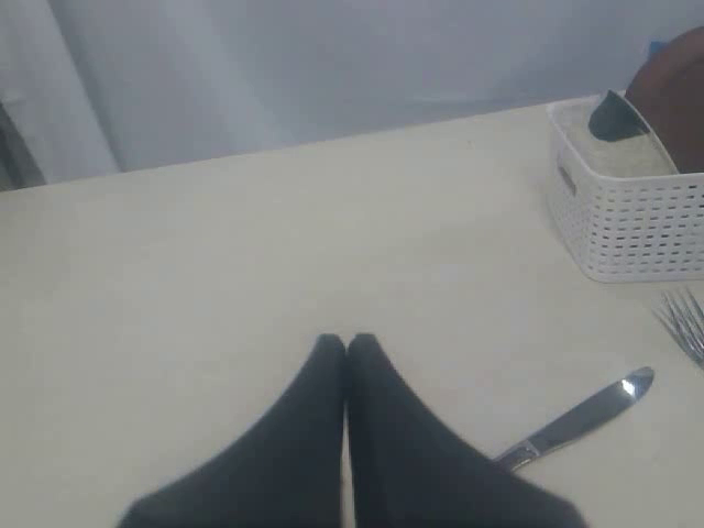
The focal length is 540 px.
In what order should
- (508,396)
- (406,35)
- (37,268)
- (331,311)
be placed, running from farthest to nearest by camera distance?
(406,35) > (37,268) > (331,311) > (508,396)

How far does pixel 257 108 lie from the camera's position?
69.5 centimetres

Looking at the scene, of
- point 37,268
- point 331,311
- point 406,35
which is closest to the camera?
point 331,311

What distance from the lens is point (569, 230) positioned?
42.6 centimetres

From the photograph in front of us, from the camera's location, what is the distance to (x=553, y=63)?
2.359 feet

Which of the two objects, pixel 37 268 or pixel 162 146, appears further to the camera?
pixel 162 146

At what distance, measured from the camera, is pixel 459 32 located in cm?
67.8

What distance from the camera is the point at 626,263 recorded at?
0.37 m

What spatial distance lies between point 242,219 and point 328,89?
9.96 inches

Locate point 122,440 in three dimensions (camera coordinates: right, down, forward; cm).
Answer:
(-13.6, 12.0, 32.8)

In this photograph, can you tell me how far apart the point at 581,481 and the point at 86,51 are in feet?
2.12

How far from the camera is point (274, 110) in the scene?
0.70 meters

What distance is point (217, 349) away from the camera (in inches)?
15.07

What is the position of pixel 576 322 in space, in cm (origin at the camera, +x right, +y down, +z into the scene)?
(15.3, 5.6, 36.7)

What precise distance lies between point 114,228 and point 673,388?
0.48 m

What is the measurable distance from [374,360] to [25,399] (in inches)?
13.85

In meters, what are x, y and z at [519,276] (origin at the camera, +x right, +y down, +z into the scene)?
(0.129, 0.028, 0.413)

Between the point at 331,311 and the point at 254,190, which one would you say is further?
the point at 254,190

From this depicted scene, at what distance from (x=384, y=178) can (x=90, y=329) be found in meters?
0.31

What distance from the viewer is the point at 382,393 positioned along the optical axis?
87 mm

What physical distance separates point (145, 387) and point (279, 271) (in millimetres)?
138

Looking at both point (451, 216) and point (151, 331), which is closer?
point (151, 331)

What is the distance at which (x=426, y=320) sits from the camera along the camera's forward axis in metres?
0.38
